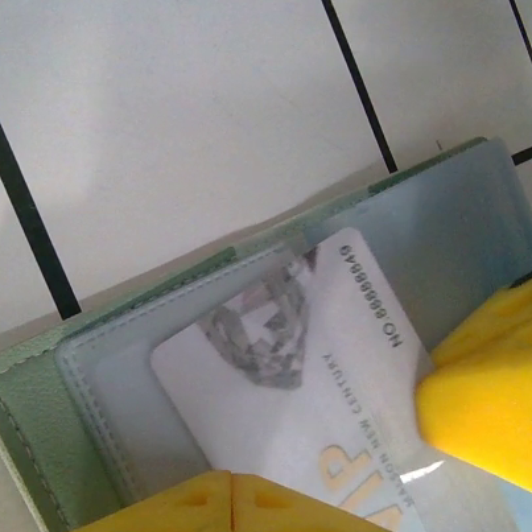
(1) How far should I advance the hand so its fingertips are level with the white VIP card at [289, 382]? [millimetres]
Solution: 18 millimetres.
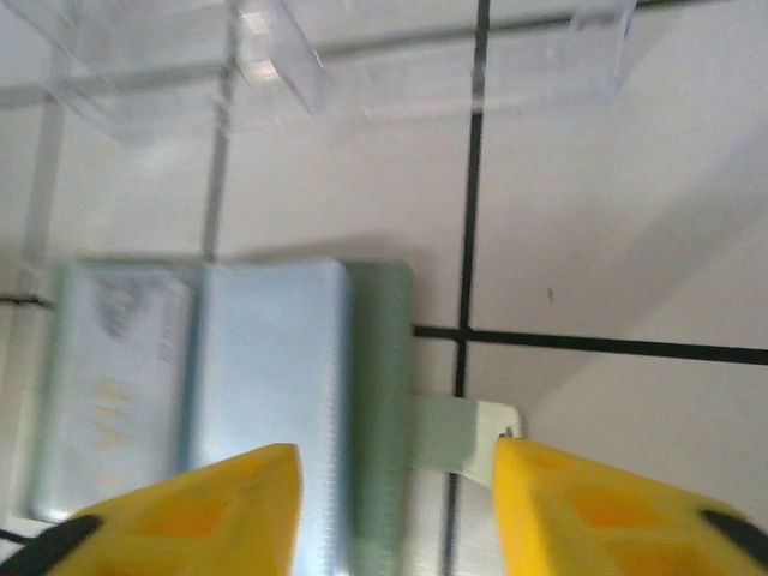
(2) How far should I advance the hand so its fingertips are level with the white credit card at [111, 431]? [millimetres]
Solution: 67 millimetres.
